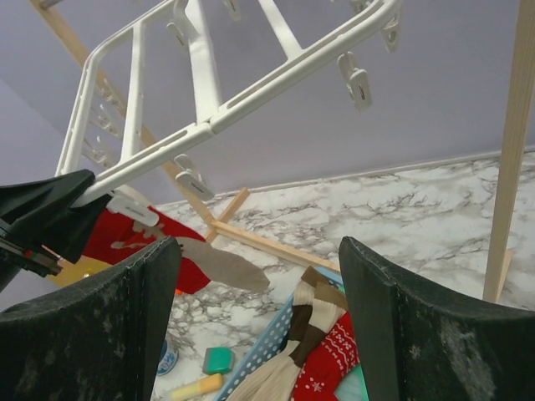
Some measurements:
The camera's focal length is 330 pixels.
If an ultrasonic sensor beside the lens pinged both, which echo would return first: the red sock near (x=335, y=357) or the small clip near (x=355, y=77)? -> the small clip
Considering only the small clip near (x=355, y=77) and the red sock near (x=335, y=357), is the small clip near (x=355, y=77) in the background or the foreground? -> the foreground
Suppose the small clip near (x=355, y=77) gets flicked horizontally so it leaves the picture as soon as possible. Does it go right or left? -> right
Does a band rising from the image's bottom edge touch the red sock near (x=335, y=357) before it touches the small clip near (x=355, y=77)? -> yes
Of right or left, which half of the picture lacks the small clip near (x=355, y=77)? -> left
